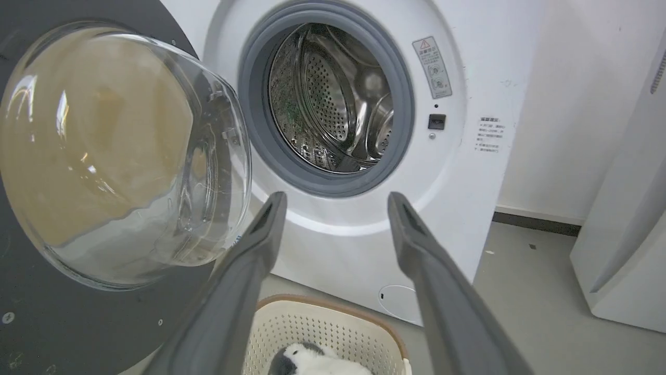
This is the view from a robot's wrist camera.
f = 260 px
- depth diff the spot at pixel (556, 62) - the spot at pixel (256, 46): 20.1 cm.
- the spot at pixel (618, 126) depth (from camera): 63.3 cm.
- depth reading for the spot at pixel (427, 198): 41.9 cm.
- distance from camera to the spot at pixel (404, 140): 39.9 cm.
- the spot at pixel (256, 113) z distance from camera: 52.4 cm.
- camera range to the spot at pixel (566, 311): 59.1 cm.
